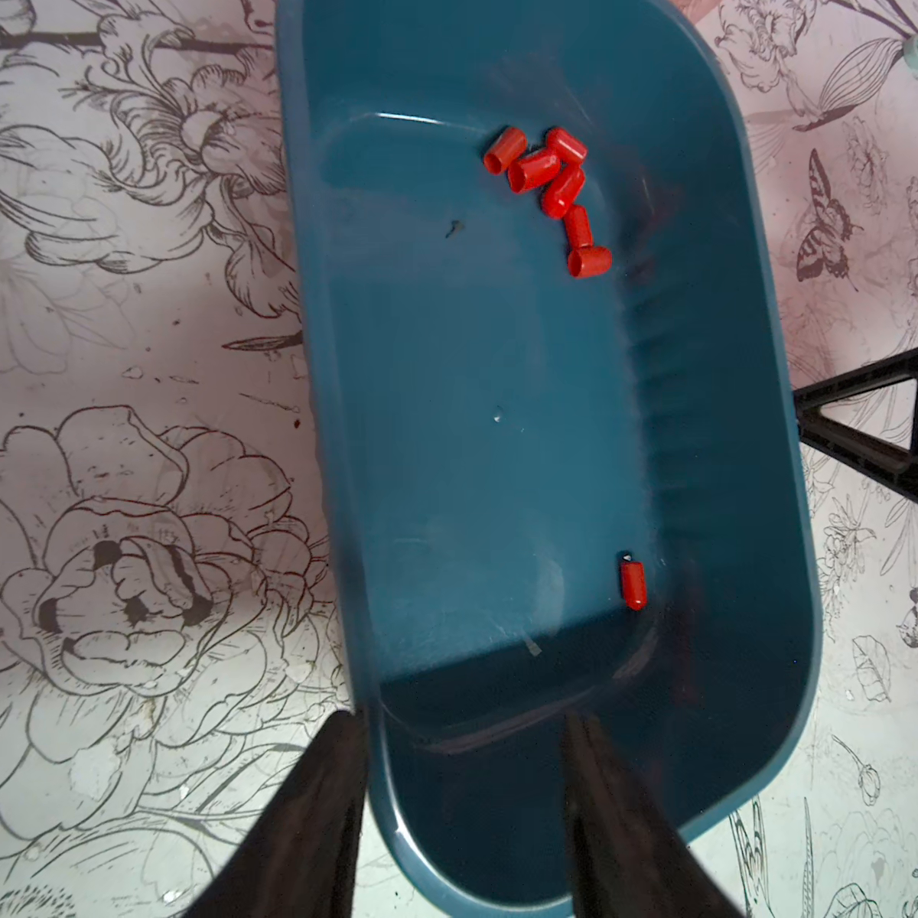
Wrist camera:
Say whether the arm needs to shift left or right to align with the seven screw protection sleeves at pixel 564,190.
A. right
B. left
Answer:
A. right
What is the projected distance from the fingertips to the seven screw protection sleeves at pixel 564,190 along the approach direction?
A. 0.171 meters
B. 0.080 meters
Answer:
A. 0.171 meters
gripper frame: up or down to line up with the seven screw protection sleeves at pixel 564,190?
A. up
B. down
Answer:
A. up
